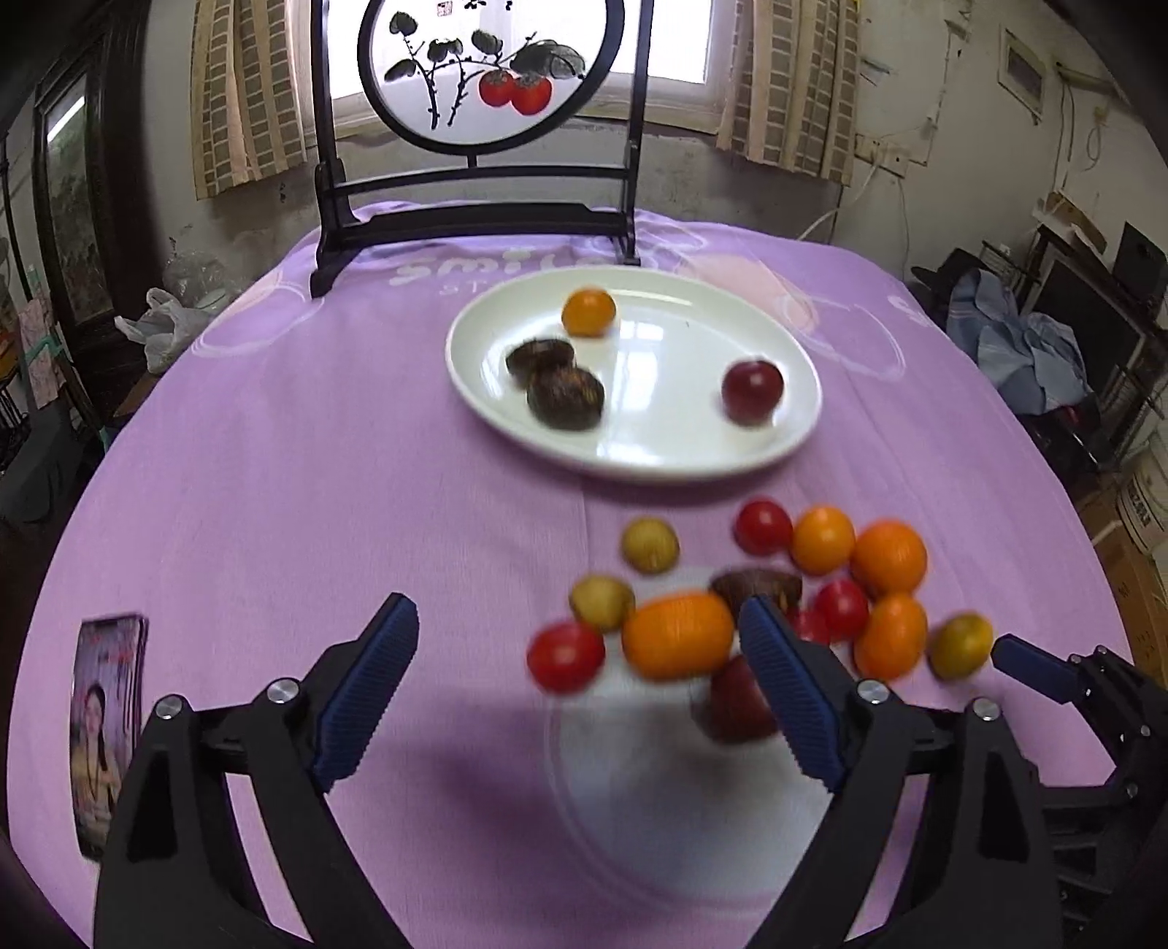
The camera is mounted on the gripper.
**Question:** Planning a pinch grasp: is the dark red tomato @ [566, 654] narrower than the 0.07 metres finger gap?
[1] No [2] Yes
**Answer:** [2] Yes

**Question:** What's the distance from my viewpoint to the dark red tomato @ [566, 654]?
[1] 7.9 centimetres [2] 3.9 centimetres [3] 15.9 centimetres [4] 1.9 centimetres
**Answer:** [3] 15.9 centimetres

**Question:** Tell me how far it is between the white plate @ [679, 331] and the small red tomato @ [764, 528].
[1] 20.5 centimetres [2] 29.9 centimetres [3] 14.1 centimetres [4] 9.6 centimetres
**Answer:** [1] 20.5 centimetres

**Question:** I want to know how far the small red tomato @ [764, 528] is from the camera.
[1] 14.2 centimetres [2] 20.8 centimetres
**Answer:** [2] 20.8 centimetres

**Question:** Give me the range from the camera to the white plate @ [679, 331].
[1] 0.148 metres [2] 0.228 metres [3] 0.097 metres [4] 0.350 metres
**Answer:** [4] 0.350 metres

